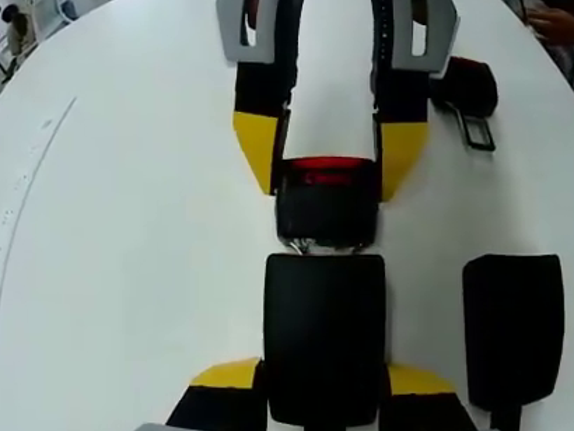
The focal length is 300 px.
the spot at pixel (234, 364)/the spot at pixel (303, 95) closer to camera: The spot at pixel (234, 364).
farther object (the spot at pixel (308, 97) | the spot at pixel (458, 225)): The spot at pixel (308, 97).
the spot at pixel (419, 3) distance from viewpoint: 9.0 cm.
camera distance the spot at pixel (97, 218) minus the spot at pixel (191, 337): 4.4 cm.
